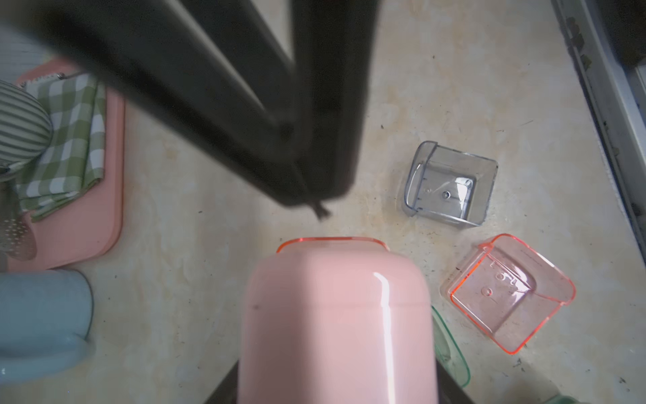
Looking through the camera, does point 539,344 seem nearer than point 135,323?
Yes

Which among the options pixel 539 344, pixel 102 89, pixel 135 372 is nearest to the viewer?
pixel 539 344

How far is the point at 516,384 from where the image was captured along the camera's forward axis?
16.2 cm

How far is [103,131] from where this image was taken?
285 mm

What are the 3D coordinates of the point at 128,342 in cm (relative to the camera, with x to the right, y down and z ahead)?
(-21.1, 12.4, 23.4)

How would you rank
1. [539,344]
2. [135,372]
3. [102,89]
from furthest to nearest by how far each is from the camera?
[102,89]
[135,372]
[539,344]

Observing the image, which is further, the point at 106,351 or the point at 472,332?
the point at 106,351

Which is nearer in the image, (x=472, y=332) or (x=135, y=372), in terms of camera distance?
(x=472, y=332)

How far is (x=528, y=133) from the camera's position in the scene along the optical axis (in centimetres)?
19.5

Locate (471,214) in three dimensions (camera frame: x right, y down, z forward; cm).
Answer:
(11.8, 0.0, 19.1)

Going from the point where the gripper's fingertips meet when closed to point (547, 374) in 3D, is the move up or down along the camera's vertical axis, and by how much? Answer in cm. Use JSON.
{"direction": "down", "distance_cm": 5.6}

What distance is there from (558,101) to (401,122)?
13.1cm

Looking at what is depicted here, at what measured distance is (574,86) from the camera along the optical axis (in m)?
0.196

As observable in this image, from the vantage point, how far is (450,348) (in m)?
0.174

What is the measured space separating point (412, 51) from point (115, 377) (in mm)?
435

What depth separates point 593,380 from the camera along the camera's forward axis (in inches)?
6.07

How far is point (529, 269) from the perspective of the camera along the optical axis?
174 millimetres

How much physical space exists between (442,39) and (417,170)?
135mm

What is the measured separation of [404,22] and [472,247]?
0.746ft

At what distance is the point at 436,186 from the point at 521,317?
0.111 meters

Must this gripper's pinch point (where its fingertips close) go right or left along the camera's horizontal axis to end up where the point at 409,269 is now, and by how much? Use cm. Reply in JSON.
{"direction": "right", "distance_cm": 2.0}

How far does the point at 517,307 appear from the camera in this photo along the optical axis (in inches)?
6.71

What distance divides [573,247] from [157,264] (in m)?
0.381

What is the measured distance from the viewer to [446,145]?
20.7 cm

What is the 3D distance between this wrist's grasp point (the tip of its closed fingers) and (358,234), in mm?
118

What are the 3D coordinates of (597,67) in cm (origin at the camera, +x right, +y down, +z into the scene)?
(22.8, -11.9, 19.5)

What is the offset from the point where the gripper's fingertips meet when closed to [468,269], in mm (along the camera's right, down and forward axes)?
(111, -9, 87)
